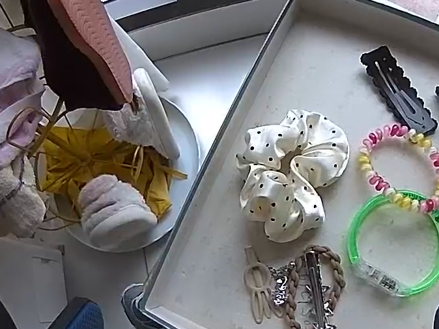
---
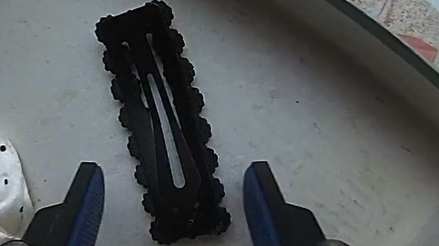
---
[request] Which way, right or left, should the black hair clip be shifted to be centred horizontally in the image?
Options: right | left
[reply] right
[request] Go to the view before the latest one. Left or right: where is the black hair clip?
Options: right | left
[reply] right
